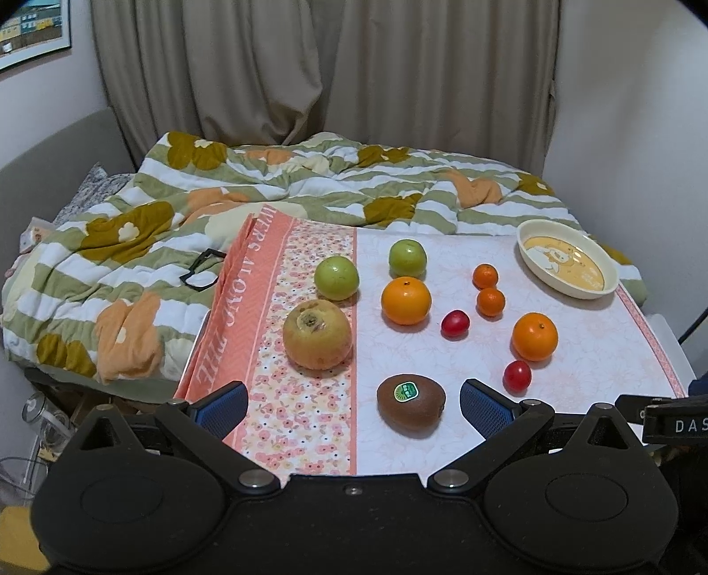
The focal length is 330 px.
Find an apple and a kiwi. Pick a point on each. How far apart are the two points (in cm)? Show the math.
Apple: at (315, 330), depth ≈ 30.9 cm
Kiwi: at (411, 402), depth ≈ 27.4 cm
Gap across the image ≈ 10.5 cm
Depth gap = 30.9 - 27.4 = 3.5 cm
Straight-line distance = sqrt(gap across the image^2 + depth gap^2) = sqrt(10.5^2 + 3.5^2) = 11.1 cm
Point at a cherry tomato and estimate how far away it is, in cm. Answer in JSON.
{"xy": [517, 374], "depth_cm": 30.9}
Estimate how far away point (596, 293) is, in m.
0.39
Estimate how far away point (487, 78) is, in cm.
116.9
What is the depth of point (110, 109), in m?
1.05
